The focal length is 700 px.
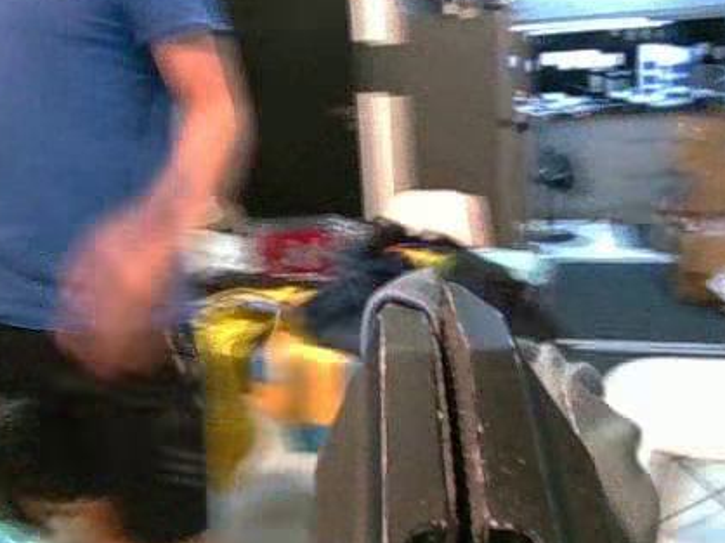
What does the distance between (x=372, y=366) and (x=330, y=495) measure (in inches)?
0.64

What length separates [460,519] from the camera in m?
0.071

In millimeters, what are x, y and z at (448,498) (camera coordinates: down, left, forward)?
(22, -8, 70)

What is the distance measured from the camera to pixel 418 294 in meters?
0.097

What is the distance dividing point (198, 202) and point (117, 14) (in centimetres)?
25.7

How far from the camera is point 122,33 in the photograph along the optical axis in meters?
0.808

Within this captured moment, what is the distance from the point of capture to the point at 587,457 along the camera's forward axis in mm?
81

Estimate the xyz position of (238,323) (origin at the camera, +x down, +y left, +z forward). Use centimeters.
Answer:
(8.7, 21.1, 120.5)

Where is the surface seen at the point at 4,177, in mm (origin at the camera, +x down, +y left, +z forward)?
(-115, 440, 859)

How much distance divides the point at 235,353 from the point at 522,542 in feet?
3.599

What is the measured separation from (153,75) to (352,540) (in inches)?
34.18

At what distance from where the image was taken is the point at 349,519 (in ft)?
0.234

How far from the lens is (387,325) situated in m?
0.088

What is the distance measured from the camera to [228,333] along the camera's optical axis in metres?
1.168

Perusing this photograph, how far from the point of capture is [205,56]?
78.5cm

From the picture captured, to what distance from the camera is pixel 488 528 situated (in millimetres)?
68

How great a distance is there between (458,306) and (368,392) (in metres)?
0.019

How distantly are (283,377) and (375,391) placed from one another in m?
1.032
